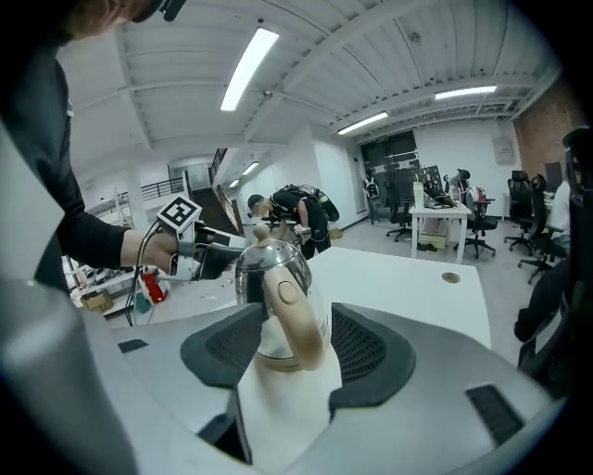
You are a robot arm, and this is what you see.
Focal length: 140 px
### What's the spatial distance between pixel x=288, y=115 and pixel x=284, y=175?
(A) 3.4 ft
(B) 5.9 ft
B

### Is it pixel x=347, y=220 or pixel x=259, y=161 that's farther from the camera?
(A) pixel x=259, y=161
(B) pixel x=347, y=220
A

### What depth does the camera see pixel x=288, y=115 at?
(A) 8.2 ft
(B) 3.9 ft
(C) 17.3 ft
A

